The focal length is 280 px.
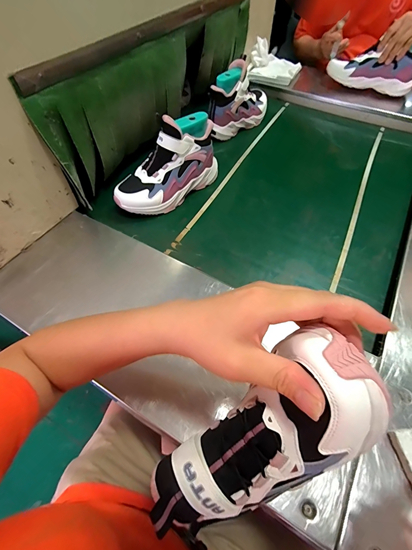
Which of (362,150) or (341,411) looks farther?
(362,150)

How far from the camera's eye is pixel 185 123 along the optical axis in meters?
0.56

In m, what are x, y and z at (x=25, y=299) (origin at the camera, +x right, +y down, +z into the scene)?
(-0.307, 0.041, 0.470)

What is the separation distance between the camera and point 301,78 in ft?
3.26

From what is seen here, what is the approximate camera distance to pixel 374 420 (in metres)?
0.16

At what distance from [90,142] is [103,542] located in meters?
0.59

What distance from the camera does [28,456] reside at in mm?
942

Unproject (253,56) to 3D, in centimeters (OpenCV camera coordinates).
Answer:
(16.4, -75.9, 95.9)

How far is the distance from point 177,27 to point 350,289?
66.4 cm

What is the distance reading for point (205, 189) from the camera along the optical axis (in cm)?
67.2

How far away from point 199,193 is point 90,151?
247mm

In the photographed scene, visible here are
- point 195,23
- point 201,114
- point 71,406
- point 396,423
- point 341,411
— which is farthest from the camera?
point 71,406

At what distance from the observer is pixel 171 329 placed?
0.706 feet

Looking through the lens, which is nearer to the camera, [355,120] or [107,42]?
[107,42]

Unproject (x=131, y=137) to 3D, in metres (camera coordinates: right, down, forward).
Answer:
(-0.174, -0.322, 0.646)

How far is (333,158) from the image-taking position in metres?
0.98

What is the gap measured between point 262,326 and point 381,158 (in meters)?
0.95

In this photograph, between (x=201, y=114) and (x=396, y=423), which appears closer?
(x=396, y=423)

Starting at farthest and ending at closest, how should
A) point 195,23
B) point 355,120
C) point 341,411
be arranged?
point 355,120 > point 195,23 > point 341,411

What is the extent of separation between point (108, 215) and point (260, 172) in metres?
0.68

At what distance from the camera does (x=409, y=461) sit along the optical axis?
0.31 metres

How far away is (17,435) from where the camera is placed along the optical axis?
232mm

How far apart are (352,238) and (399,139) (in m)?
0.50
